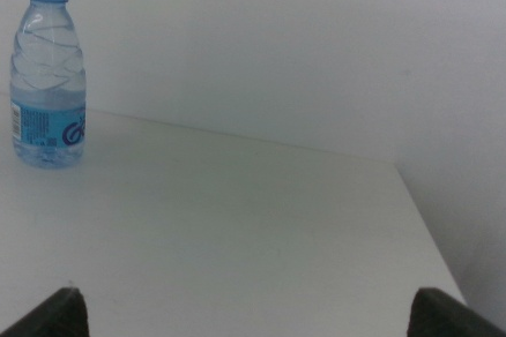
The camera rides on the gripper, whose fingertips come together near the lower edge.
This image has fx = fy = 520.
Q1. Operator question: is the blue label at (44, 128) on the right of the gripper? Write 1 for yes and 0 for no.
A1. 0

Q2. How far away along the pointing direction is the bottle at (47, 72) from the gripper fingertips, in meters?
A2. 0.365 meters

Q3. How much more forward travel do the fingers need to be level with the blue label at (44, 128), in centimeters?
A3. 37.0 centimeters

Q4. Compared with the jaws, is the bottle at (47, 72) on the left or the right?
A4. Left

